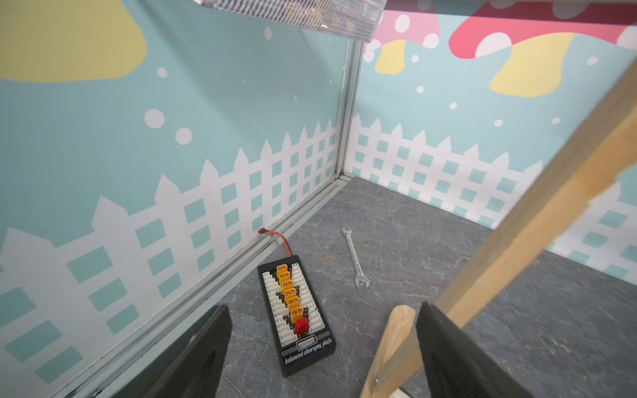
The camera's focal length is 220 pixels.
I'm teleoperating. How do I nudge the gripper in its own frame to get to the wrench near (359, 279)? It's 6.1cm to the right, 19.0cm down and 19.8cm forward in the gripper's frame.
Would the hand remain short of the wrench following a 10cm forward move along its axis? yes
